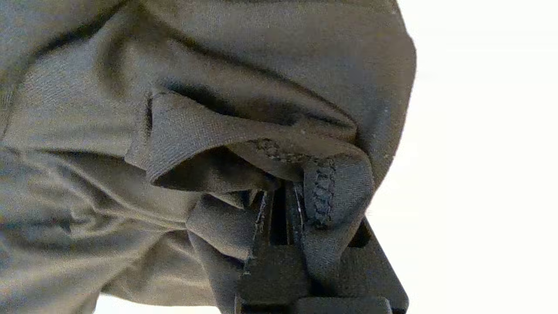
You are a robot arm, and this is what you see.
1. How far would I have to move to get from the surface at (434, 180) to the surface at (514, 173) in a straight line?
0.052m.
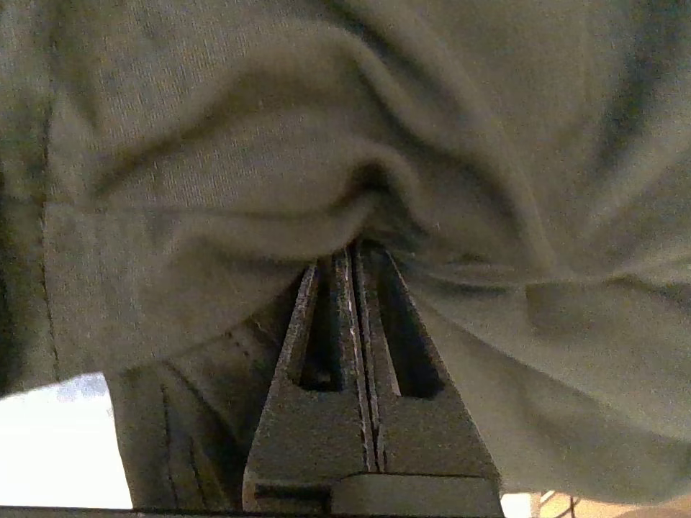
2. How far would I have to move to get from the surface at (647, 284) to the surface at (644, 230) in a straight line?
0.028m.
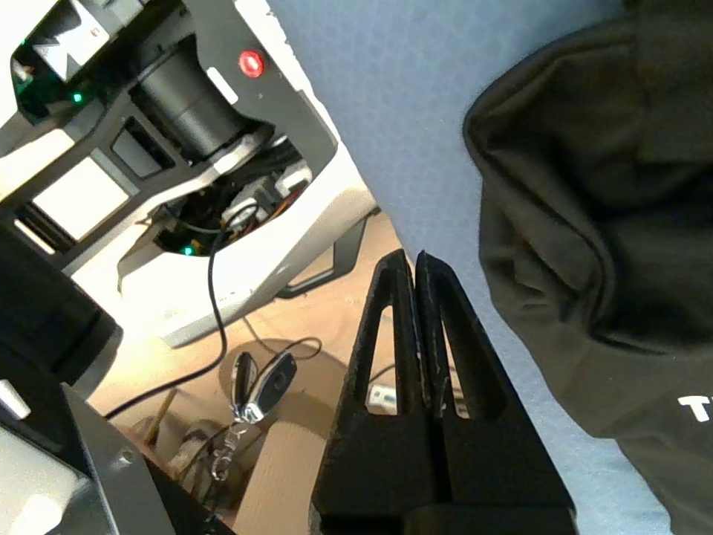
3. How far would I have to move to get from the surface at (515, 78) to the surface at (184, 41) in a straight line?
0.502m.
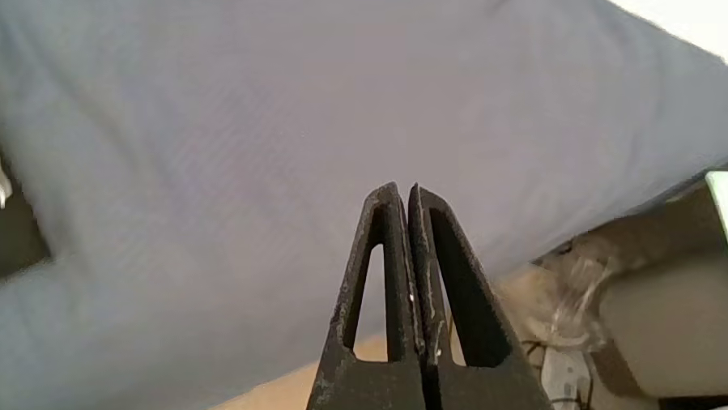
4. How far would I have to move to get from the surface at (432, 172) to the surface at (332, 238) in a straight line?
0.121m.
